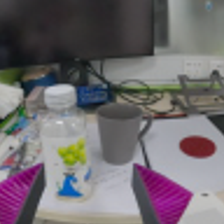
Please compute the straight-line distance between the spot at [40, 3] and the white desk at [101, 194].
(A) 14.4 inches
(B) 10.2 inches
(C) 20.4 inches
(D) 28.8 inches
(C)
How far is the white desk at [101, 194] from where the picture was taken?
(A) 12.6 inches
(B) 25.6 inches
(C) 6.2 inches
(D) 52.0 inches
(A)
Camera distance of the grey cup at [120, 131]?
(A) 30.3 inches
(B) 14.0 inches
(B)
